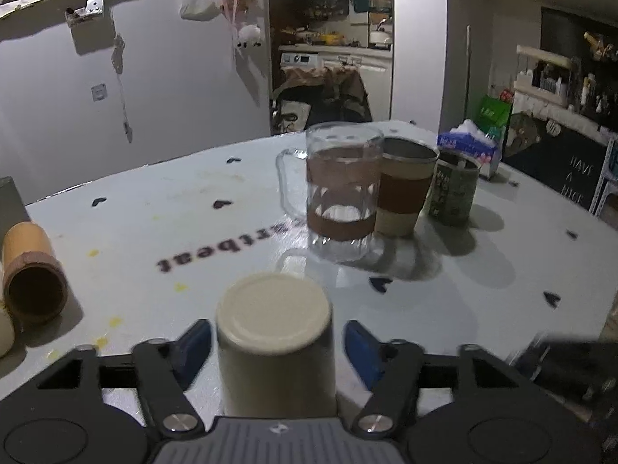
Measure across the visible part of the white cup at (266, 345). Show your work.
Actual size ≈ 4.7 cm
Edges: (218, 348), (332, 342)
Size in the image = √((332 - 218)² + (348 - 342)²) = 114 px
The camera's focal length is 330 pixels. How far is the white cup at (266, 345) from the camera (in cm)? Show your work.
Depth = focal length · actual size / size in the image = 330 · 4.7 / 114 = 13.6 cm
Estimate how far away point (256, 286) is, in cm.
14.6
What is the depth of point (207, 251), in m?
0.37
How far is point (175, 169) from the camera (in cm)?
57.6
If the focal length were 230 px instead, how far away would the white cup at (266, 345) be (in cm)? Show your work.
Depth = focal length · actual size / size in the image = 230 · 4.7 / 114 = 9.5 cm
